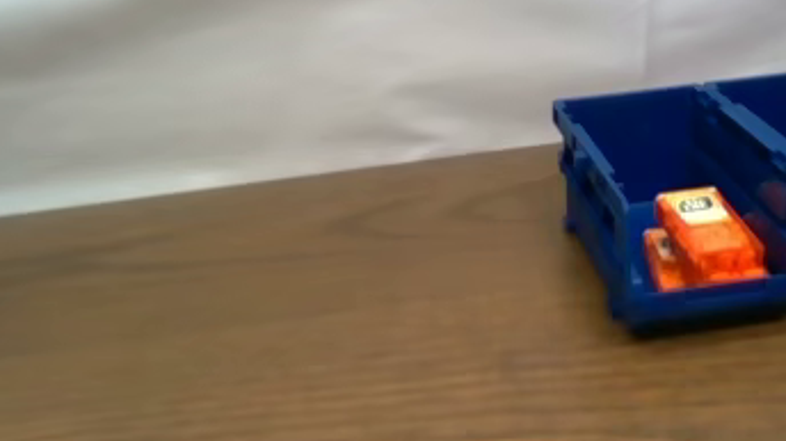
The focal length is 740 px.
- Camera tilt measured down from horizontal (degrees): 27
